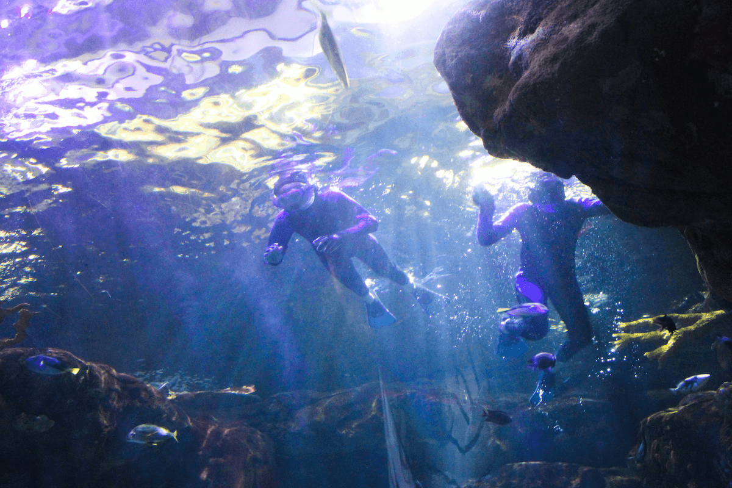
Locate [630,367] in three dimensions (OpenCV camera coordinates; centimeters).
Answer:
(776, 362, 947)

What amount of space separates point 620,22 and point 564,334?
17.8 meters

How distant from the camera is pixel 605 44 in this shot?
176 cm

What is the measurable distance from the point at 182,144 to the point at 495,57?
862 centimetres

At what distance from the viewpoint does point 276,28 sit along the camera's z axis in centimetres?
646

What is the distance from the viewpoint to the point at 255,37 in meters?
6.53

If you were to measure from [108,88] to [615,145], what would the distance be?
29.3 feet

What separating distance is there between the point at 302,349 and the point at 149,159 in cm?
803

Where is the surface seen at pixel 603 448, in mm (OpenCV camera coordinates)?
(5407, 4657, 7344)

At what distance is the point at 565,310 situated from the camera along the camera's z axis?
6832mm

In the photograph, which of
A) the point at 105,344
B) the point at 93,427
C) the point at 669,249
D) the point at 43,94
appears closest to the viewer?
the point at 93,427

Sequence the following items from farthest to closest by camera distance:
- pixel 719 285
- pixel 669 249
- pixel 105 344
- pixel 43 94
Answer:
pixel 105 344 → pixel 669 249 → pixel 43 94 → pixel 719 285

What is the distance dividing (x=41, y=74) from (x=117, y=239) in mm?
4747

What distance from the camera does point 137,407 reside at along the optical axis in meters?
6.23

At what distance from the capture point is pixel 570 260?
6809 mm

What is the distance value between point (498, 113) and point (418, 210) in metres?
12.7

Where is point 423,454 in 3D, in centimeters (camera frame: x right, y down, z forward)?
(143, 522, 800)

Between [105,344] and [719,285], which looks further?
[105,344]

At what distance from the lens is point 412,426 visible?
27.1 ft

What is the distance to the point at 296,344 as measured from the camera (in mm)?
12289

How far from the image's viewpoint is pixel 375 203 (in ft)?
47.4

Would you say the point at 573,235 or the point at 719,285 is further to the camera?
the point at 573,235

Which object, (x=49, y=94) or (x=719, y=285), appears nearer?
(x=719, y=285)
